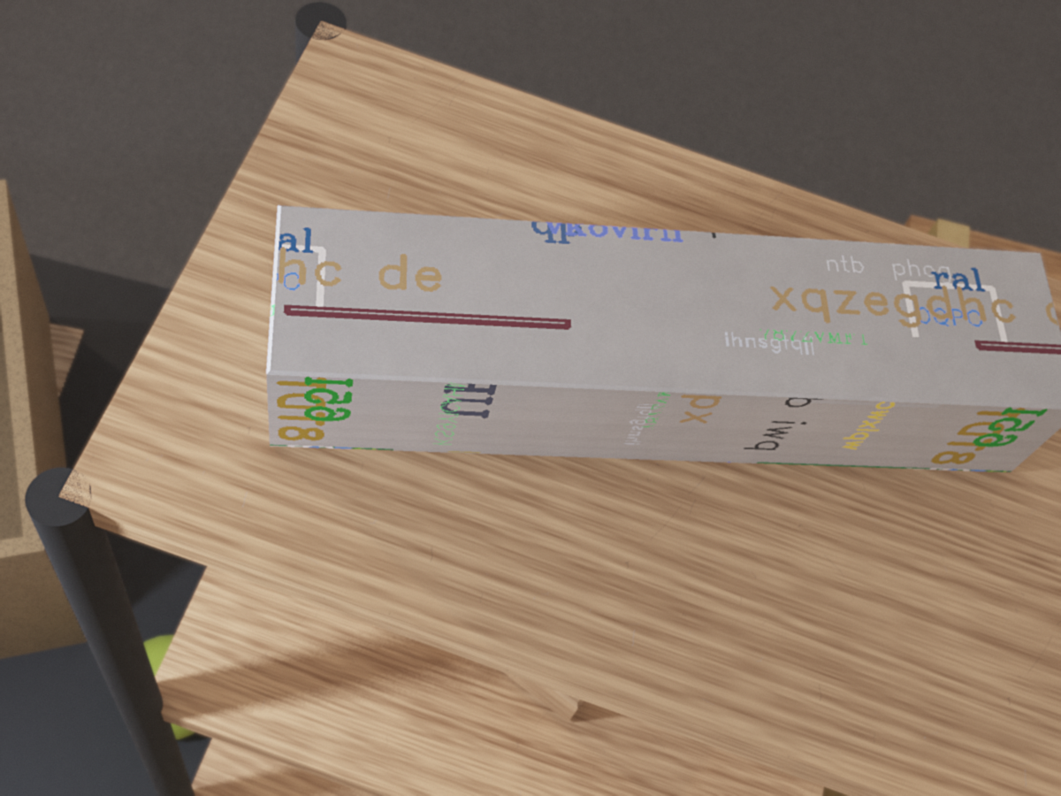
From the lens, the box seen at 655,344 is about 32.1 cm away.
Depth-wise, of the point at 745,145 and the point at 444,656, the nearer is the point at 444,656.
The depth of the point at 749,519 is 34.7 cm.
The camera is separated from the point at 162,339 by 34.5 cm.
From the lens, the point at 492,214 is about 38.0 cm away.
